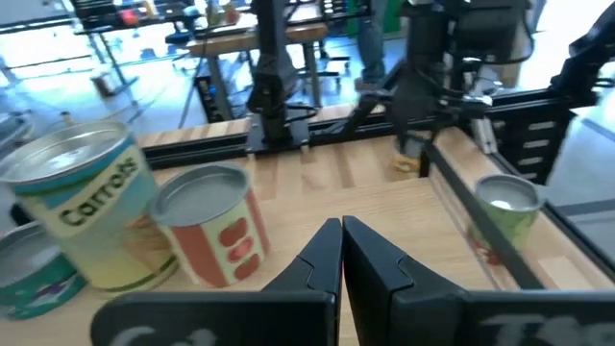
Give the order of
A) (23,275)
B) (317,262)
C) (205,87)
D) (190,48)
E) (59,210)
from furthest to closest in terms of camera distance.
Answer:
(205,87) > (190,48) > (23,275) > (59,210) > (317,262)

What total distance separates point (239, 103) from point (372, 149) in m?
2.09

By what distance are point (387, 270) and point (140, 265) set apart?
18.1 cm

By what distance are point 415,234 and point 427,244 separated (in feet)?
0.04

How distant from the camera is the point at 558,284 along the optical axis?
0.33 metres

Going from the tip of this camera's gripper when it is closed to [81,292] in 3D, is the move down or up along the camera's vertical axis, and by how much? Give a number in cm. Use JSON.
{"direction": "down", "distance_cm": 6.1}

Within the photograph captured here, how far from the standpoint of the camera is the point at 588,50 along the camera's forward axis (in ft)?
1.76

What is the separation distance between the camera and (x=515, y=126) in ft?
2.04

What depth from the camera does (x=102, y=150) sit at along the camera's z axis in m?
0.17

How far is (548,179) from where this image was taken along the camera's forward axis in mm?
687

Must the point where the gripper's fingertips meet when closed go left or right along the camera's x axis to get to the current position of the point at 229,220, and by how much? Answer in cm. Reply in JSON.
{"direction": "left", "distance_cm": 5.7}

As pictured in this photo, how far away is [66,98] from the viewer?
12.063ft

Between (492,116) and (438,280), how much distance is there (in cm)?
66.0

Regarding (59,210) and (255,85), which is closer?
(59,210)

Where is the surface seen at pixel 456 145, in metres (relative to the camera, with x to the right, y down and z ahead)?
(0.265, -0.056, 0.562)

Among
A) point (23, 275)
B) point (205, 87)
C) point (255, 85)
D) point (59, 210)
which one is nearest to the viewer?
point (59, 210)

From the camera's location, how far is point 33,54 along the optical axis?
3.80m

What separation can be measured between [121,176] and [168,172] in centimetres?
45.9

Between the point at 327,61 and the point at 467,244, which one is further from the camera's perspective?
the point at 327,61

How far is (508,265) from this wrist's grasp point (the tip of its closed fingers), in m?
0.10

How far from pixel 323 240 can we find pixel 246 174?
0.13 m

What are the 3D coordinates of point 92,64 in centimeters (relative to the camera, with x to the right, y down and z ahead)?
(-277.9, -141.8, 392.0)

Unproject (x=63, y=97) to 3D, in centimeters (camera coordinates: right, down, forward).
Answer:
(-298.8, -95.2, 372.1)

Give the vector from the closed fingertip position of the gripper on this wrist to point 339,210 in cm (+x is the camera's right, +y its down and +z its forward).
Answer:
(1.4, 1.0, 14.9)

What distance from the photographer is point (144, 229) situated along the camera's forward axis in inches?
7.42

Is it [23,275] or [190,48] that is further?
[190,48]

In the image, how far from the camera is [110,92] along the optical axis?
3.56 m
